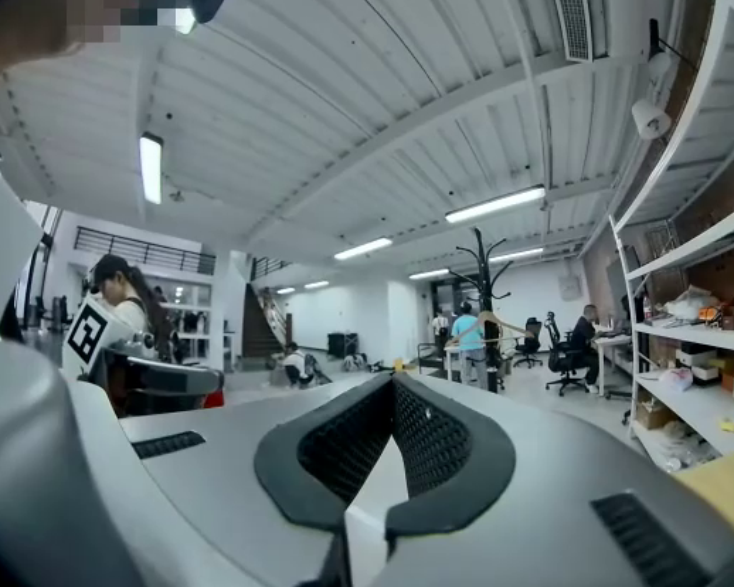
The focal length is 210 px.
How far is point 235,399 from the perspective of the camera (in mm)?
3154

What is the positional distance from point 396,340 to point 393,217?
3.18m

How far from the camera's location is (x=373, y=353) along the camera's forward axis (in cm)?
543.2

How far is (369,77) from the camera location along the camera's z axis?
1.07 m

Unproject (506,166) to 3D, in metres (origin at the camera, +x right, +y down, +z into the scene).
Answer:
(1.564, -1.414, 1.853)

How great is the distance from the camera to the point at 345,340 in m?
5.75

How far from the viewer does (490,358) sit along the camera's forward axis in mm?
978

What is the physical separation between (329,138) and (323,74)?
2.110 feet

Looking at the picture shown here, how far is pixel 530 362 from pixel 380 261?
178.04 inches

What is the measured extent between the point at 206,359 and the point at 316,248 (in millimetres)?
3033

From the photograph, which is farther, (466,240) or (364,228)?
(466,240)

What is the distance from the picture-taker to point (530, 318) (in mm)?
4304

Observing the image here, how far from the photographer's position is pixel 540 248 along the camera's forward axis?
11.738 feet

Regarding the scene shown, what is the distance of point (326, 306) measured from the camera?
613.3 centimetres

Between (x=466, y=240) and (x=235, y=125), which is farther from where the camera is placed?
(x=466, y=240)

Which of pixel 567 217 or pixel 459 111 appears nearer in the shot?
pixel 459 111

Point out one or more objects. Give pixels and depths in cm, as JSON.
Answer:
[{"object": "rack", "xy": [485, 277], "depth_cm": 102.1}]

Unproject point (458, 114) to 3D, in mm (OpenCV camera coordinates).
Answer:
(640, -1287, 1139)
